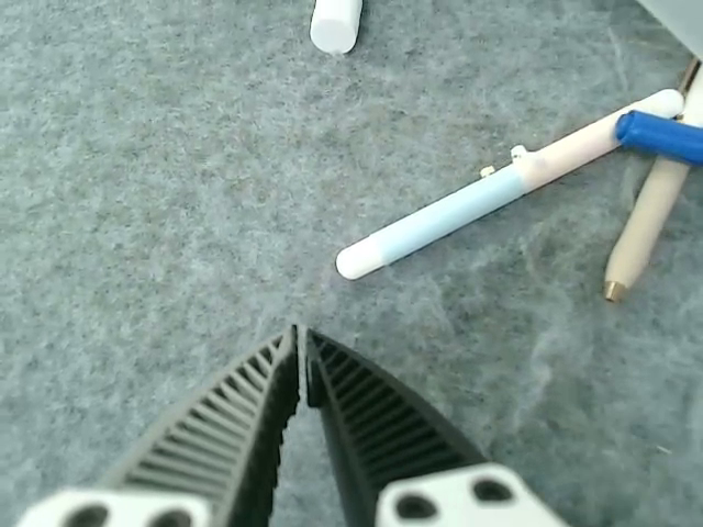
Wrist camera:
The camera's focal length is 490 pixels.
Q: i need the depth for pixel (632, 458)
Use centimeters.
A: approx. 14.0 cm
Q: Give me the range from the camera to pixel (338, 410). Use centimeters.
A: approx. 9.8 cm
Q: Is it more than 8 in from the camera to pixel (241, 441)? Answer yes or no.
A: no
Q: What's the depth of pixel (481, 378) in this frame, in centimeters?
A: approx. 15.5 cm
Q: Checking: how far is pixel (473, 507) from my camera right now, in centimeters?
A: approx. 6.9 cm
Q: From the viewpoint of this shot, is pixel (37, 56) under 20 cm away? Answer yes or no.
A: no
